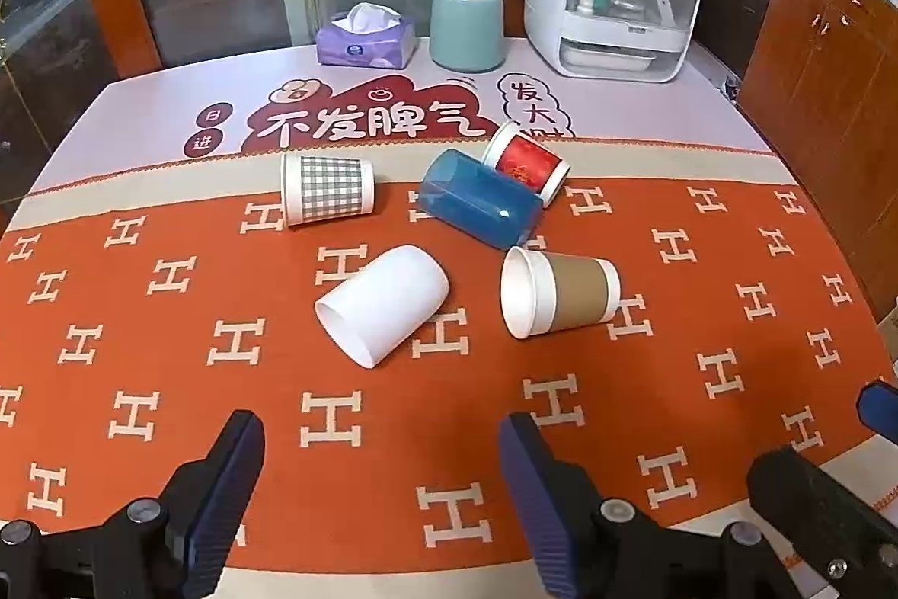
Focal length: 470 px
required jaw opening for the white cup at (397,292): 6.3 cm.
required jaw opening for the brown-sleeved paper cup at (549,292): 6.1 cm.
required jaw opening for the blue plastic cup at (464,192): 6.5 cm.
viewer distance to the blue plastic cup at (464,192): 42.2 cm.
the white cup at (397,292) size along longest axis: 10.6 cm.
